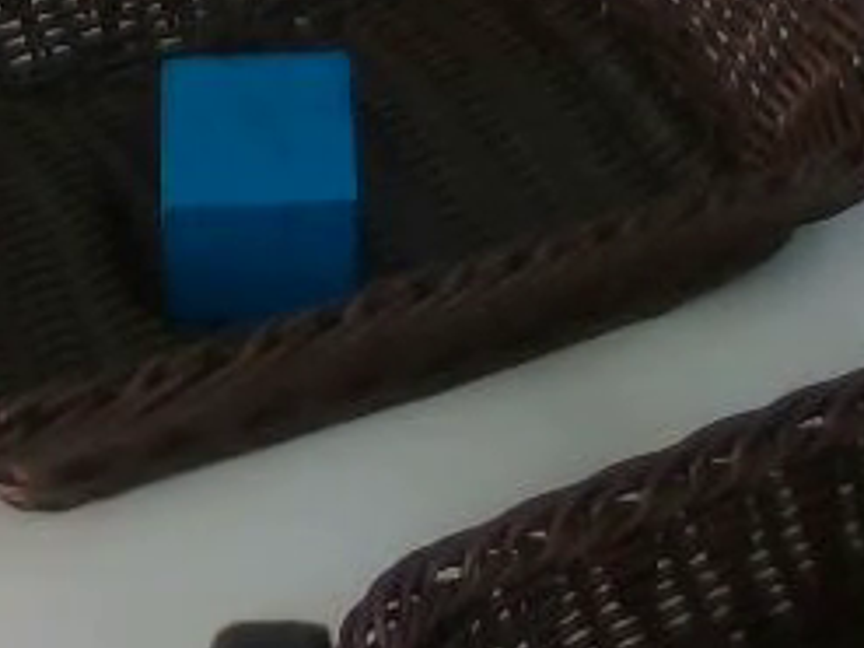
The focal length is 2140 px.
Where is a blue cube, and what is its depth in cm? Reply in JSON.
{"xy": [257, 127], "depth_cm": 54.1}
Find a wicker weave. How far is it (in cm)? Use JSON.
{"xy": [627, 64], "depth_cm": 62.5}
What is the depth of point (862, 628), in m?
0.50
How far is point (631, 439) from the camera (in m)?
0.55
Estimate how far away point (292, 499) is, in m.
0.55
